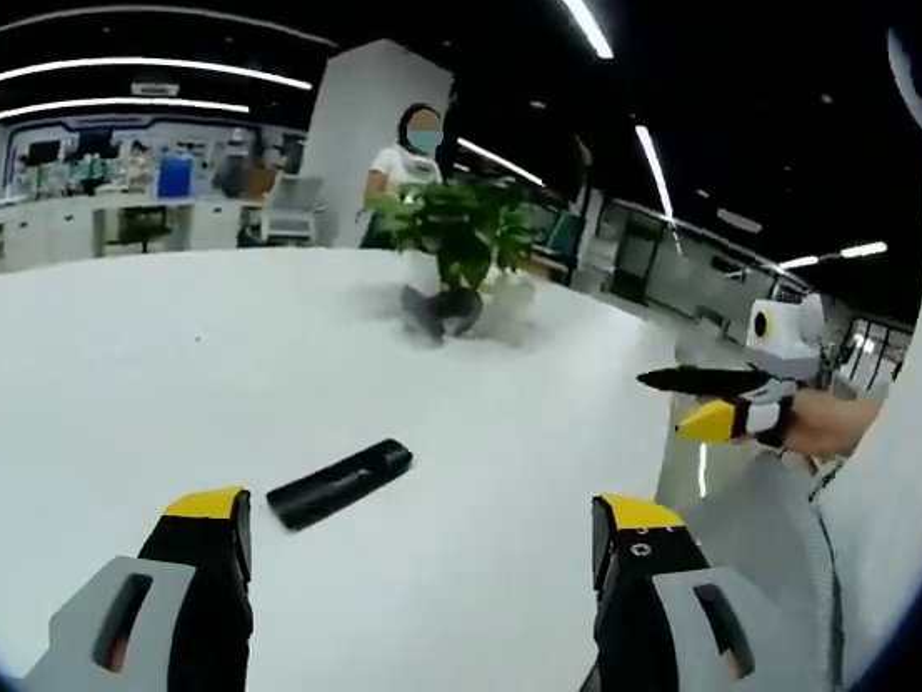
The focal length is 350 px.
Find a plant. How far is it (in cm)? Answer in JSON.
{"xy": [472, 224], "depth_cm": 66.4}
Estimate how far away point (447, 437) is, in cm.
39.9
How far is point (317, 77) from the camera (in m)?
3.241
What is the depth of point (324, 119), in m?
2.761
